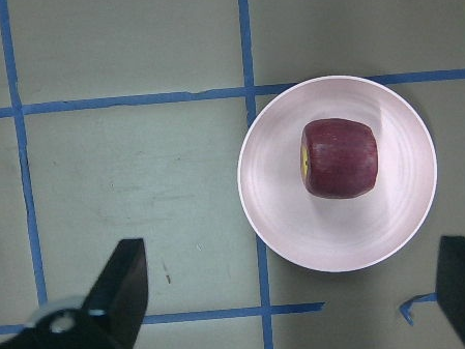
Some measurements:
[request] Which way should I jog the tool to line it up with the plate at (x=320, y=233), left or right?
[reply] right
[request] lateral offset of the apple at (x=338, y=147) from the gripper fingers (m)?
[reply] right 0.054
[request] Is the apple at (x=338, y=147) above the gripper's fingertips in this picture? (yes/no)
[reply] yes
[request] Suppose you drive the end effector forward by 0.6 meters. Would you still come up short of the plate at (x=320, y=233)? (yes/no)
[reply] no
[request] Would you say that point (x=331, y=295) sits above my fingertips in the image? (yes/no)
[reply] no
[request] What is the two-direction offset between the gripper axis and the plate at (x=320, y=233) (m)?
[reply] right 0.048, then down 0.135
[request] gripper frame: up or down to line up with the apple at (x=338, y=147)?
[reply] down
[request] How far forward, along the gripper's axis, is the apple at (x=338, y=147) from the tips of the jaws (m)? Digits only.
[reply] 0.264
